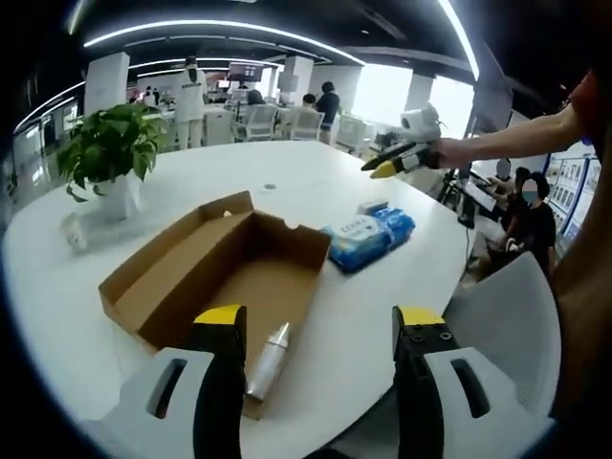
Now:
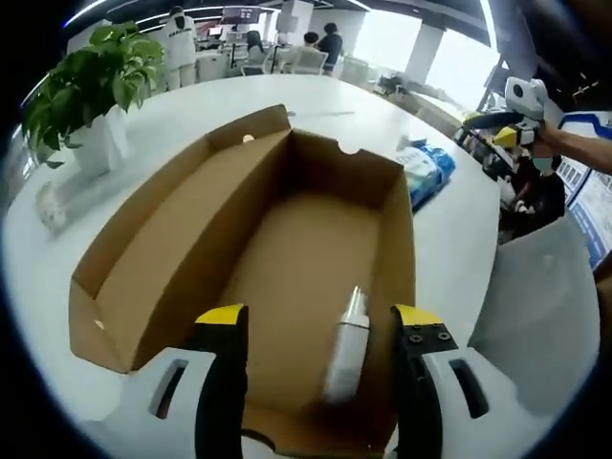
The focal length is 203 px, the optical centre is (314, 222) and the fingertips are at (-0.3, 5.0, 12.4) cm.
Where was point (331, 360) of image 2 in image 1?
[259, 366]
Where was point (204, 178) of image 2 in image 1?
[194, 240]
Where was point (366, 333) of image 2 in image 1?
[283, 351]
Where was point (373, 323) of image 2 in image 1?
[289, 347]
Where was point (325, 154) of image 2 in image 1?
[275, 229]
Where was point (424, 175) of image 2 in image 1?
[362, 239]
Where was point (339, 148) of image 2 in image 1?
[285, 224]
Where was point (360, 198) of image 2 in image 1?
[302, 260]
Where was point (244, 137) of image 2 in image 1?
[224, 212]
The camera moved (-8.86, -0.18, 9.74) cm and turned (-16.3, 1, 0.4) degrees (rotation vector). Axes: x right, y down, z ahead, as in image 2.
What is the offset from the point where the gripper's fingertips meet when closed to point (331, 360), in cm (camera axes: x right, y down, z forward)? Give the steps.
Same point in image 1: (259, 366)
Lens distortion: too large to triangulate
Estimated depth ≈ 14.0 cm
Right of the camera ≈ 1.4 cm
Down from the camera ≈ 11.4 cm
From the fingertips = (right, down, depth) − fingertips = (1.4, 11.4, 14.0) − (-0.3, 5.0, 12.4) = (1.7, 6.4, 1.6) cm
Between the fingers? no
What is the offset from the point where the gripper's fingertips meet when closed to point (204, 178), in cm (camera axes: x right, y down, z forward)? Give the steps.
Same point in image 1: (194, 240)
Lens distortion: too large to triangulate
Estimated depth ≈ 20.6 cm
Right of the camera ≈ -12.8 cm
Down from the camera ≈ -5.1 cm
From the fingertips = (right, down, depth) − fingertips = (-12.8, -5.1, 20.6) − (-0.3, 5.0, 12.4) = (-12.5, -10.1, 8.2) cm
Between the fingers? no
